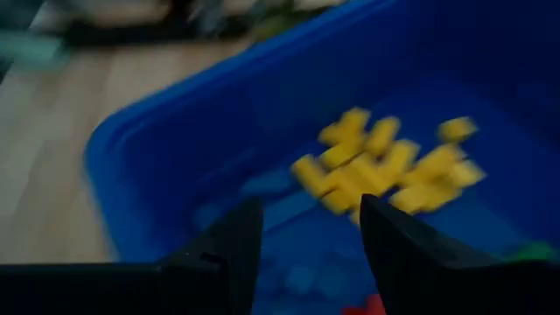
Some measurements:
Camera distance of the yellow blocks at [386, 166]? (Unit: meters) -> 0.407 meters
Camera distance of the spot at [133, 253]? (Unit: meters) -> 0.214 meters
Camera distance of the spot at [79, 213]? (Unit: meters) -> 0.420 meters
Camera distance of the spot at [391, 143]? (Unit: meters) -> 0.434 meters
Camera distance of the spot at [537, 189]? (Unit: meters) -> 0.391 meters
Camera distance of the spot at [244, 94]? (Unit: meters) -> 0.315 meters
